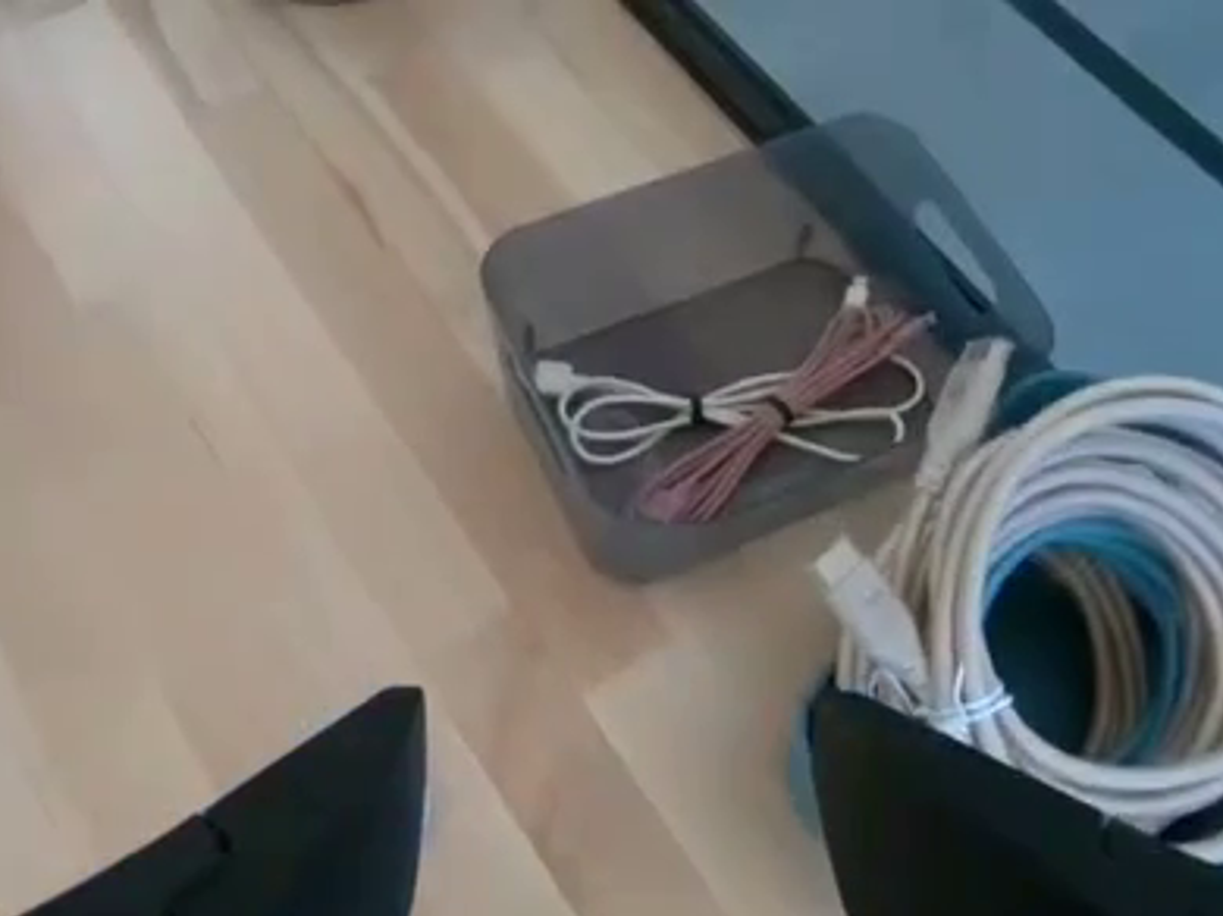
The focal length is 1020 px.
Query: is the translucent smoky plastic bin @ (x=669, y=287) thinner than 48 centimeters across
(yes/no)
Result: yes
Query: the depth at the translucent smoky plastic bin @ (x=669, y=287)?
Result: approx. 0.485 meters
